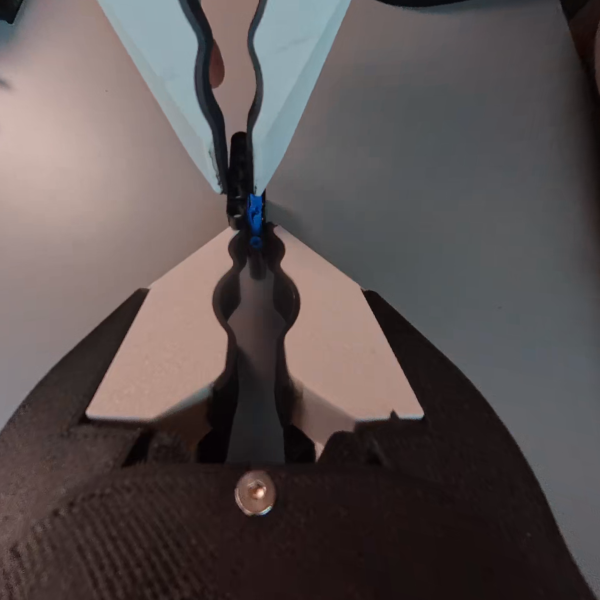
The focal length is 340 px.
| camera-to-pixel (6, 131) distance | 6 in. |
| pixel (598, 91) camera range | 8 in. |
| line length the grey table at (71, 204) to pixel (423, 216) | 7 in. |
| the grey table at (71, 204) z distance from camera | 6 in. |
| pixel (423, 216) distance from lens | 7 in. |
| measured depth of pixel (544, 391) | 7 in. |
